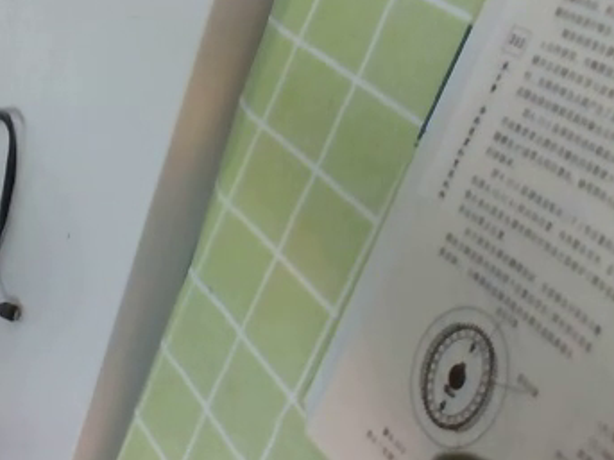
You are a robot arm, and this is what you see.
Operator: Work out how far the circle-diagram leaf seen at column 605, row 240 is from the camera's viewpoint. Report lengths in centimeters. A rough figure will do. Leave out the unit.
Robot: 31
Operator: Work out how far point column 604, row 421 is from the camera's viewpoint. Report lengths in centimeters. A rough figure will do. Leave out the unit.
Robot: 29
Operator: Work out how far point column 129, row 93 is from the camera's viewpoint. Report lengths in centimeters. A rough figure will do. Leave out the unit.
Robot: 61
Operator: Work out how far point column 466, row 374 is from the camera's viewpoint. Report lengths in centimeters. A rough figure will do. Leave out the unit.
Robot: 34
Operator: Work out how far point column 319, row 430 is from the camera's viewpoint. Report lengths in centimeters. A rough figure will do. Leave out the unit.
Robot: 39
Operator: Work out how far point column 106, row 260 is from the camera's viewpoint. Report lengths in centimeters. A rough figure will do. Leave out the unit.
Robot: 60
